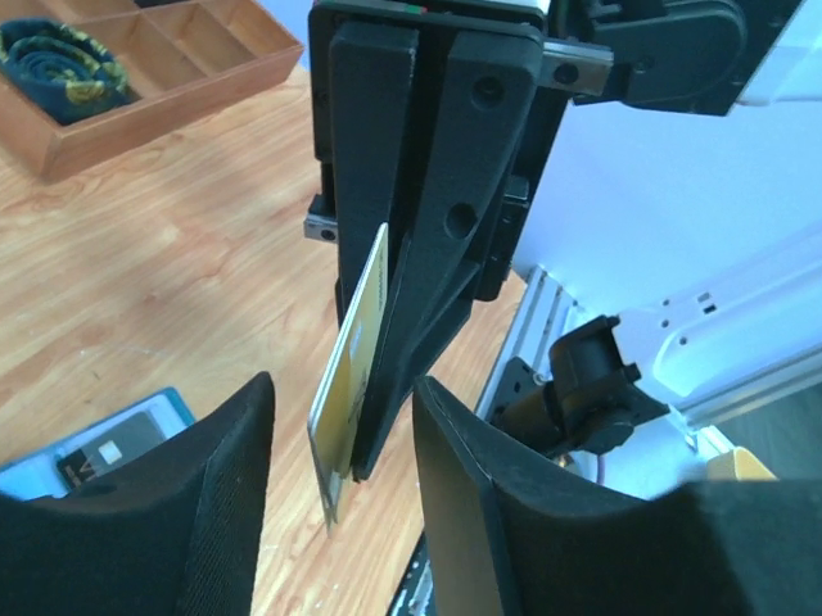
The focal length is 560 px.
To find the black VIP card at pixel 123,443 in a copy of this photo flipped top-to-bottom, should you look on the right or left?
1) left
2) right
1
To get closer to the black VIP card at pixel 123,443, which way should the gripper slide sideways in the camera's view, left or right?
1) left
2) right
1
